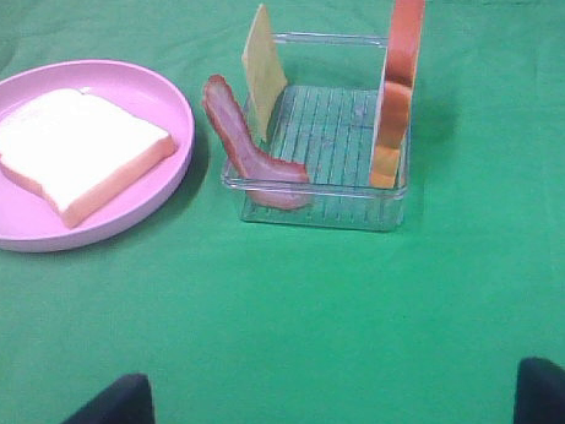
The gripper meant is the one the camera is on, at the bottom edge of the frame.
1. How far ahead of your fingertips is the strip seen at column 249, row 161, counting only the way the gripper faces? Roughly is fine.
Counting only the direction the gripper points, the strip seen at column 249, row 161 is ahead of the jaw tips by 0.35 metres.
2. How far apart sideways are the gripper tips and the strip seen at column 249, row 161, and in what direction? Roughly is fine.
Measured sideways from the fingers, the position of the strip seen at column 249, row 161 is 0.05 metres left.
